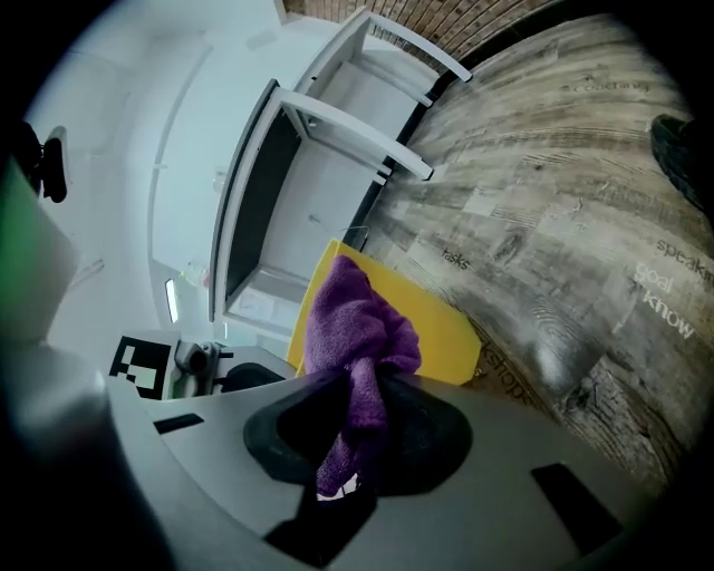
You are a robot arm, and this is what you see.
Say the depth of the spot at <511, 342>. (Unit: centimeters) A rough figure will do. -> 21 cm.
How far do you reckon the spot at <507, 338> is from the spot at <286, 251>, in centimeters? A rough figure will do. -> 155 cm.
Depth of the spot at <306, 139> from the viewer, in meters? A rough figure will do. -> 0.97 m.
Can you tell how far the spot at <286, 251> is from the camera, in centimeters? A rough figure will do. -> 140 cm.
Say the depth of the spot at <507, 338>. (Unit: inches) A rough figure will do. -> 9 in.
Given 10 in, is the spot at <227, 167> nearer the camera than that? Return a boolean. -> False
